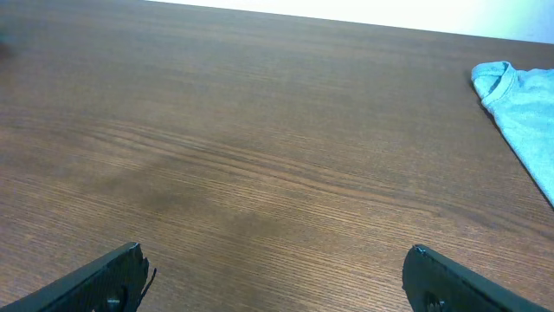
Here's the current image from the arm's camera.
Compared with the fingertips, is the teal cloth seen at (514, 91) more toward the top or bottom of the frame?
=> top
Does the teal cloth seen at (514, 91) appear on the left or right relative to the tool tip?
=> right
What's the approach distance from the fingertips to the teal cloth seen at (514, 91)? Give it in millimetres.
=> 306 millimetres
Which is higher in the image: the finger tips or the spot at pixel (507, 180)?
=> the spot at pixel (507, 180)
